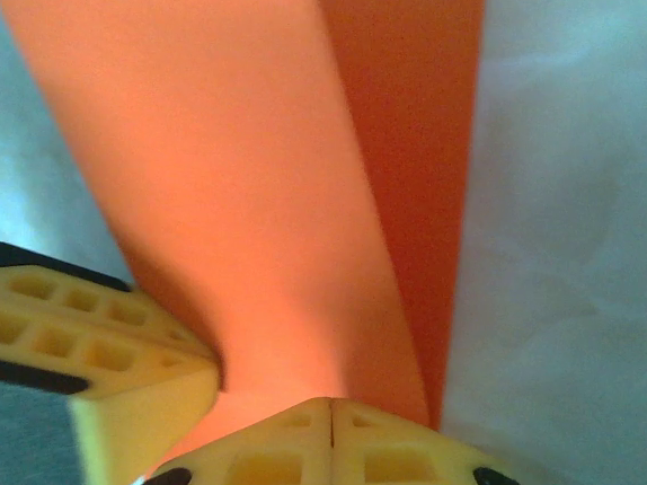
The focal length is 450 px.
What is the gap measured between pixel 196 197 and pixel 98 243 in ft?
0.212

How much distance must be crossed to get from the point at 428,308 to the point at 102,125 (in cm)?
10.6

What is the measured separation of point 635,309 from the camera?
0.197 feet

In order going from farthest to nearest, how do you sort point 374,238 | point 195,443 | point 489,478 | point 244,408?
point 195,443 → point 244,408 → point 374,238 → point 489,478

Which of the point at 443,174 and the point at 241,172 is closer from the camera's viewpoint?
the point at 443,174

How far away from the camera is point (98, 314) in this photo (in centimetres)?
11.5

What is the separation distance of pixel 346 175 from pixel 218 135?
34mm

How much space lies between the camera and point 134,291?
0.430ft

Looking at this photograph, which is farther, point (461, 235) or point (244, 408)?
point (244, 408)

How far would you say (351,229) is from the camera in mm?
85

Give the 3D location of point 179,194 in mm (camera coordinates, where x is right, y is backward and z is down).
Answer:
(-37, -114, -12)

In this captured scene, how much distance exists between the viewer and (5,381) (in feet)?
0.278

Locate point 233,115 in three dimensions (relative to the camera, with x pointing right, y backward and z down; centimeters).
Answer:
(-1.9, -9.4, -2.7)

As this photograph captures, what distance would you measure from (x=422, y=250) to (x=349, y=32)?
38 mm

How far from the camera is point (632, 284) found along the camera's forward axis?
2.35 inches

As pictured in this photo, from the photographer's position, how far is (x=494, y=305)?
0.072 meters

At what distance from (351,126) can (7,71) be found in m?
0.159

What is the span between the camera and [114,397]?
9.4cm

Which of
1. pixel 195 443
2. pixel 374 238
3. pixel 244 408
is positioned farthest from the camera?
pixel 195 443

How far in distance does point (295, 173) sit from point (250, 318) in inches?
1.56

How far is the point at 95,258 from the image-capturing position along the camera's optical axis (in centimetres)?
15.8

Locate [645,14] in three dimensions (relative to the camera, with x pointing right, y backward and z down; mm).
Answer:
(39, -53, -27)

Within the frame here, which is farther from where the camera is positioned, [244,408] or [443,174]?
[244,408]
